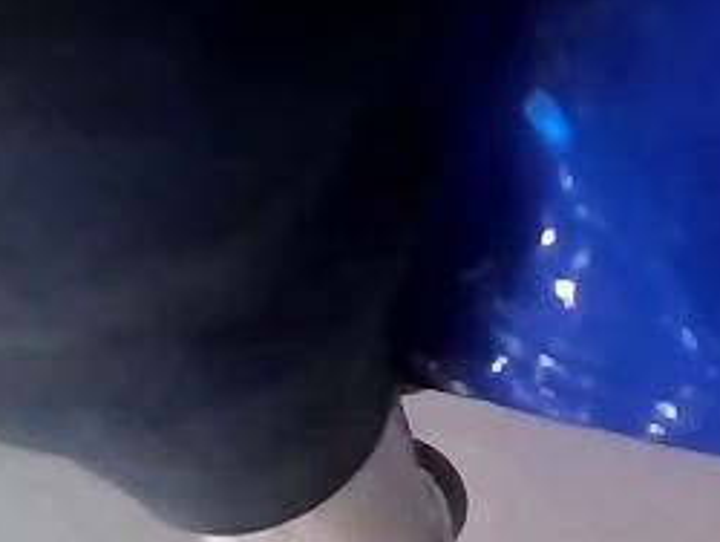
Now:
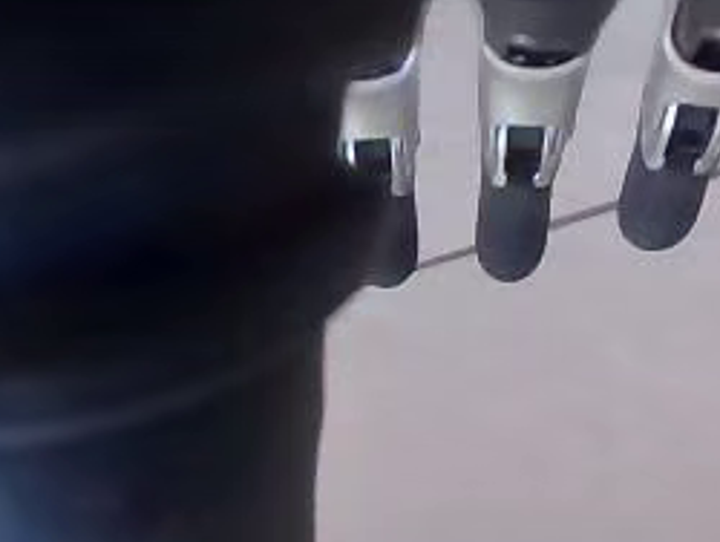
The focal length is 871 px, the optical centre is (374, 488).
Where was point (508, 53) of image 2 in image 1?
moved
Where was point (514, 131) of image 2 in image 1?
moved
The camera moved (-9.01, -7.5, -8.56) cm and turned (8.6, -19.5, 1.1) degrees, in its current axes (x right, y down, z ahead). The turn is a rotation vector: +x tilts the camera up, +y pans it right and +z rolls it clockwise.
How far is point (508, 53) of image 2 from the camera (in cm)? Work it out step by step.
In image 1: it moved, so can't triangulate
Depth by eye ≈ 14.0 cm
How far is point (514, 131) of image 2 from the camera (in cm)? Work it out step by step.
In image 1: it moved, so can't triangulate
Depth by eye ≈ 15.9 cm
